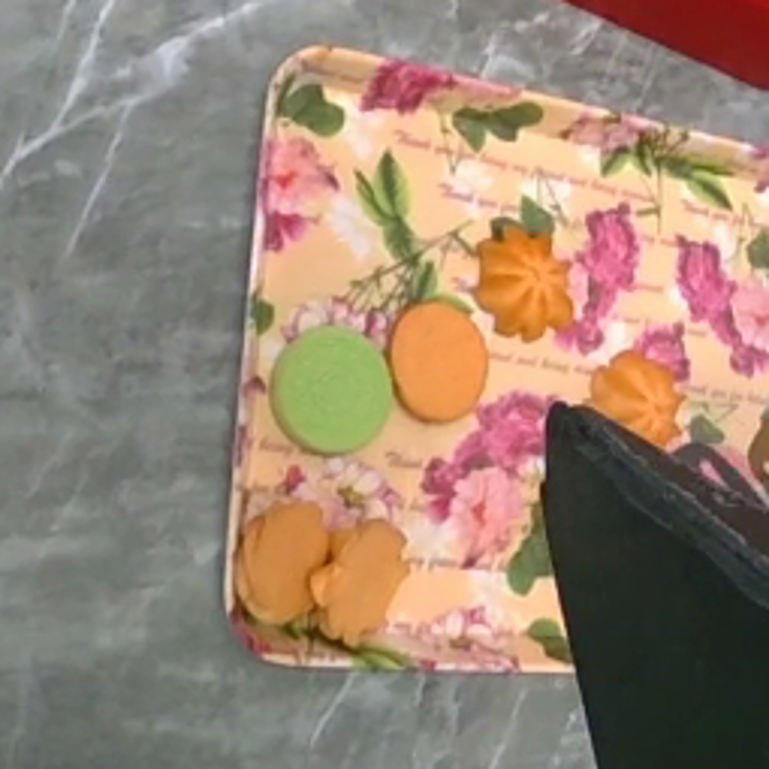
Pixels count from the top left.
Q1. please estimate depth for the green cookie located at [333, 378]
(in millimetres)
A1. about 411 mm

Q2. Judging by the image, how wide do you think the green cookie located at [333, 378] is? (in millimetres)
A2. about 44 mm

